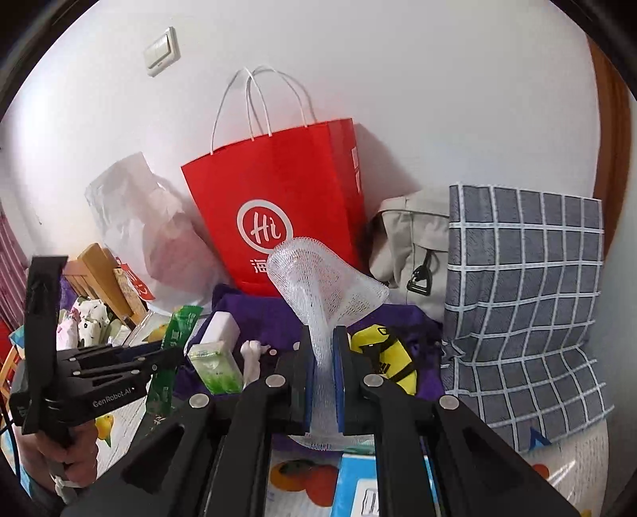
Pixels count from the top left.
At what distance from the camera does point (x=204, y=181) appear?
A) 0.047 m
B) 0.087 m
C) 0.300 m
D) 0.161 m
C
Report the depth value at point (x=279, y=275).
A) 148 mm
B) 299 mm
A
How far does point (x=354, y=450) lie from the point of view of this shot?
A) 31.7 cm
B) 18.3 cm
B
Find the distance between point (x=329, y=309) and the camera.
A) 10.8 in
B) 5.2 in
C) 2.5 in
B
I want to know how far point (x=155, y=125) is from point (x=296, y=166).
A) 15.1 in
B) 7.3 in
A
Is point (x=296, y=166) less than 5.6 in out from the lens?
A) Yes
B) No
B
